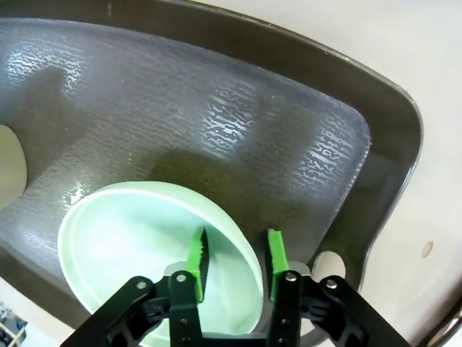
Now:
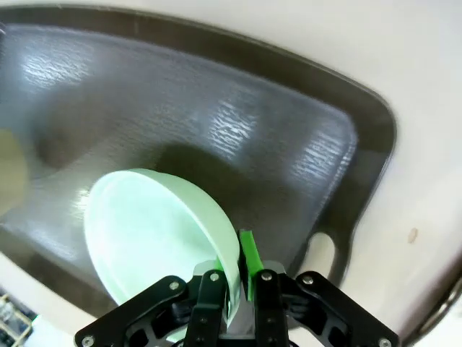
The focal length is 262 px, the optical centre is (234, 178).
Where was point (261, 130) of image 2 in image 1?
[259, 131]
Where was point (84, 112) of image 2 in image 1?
[55, 111]
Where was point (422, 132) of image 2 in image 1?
[445, 134]
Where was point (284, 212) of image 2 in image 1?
[286, 227]
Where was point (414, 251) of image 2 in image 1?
[428, 264]
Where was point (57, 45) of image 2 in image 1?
[28, 36]
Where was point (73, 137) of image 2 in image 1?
[45, 140]
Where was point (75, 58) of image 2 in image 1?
[45, 50]
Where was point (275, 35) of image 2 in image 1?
[276, 15]
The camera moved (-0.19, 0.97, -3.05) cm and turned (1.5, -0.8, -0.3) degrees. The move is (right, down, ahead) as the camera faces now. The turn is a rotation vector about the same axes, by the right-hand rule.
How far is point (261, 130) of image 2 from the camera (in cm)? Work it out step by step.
Match in image 1: (259, 131)
Lens distortion: small
Without the rotation = (259, 131) rotated by (-1.5, 0.8, 0.3) degrees = (263, 138)
Shift in y = 138 − 130 = 8 px, too small to triangulate
Estimated depth ≈ 17.2 cm
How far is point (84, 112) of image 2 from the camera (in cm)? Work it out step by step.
Match in image 1: (55, 111)
Lens distortion: too large to triangulate
Estimated depth ≈ 18.3 cm
